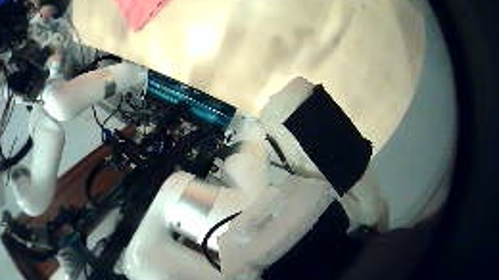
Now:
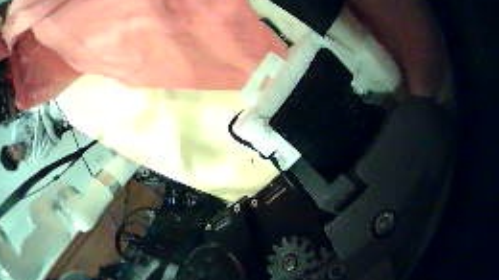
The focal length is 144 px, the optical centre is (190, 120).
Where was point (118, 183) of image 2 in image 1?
[114, 85]
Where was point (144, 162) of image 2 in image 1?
[150, 60]
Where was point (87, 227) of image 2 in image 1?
[65, 113]
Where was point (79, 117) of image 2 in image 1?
[93, 27]
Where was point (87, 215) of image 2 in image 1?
[71, 99]
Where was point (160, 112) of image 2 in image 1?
out of view
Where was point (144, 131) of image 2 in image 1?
[164, 15]
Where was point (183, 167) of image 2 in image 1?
[192, 55]
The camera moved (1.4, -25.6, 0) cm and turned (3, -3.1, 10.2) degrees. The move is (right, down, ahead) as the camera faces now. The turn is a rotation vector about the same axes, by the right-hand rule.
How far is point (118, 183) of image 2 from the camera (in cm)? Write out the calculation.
Match in image 1: (114, 85)
Lens distortion: too large to triangulate
Depth by eye ≈ 41.5 cm
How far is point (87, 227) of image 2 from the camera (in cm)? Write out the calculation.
Match in image 1: (65, 113)
Lens distortion: too large to triangulate
Depth by eye ≈ 29.3 cm
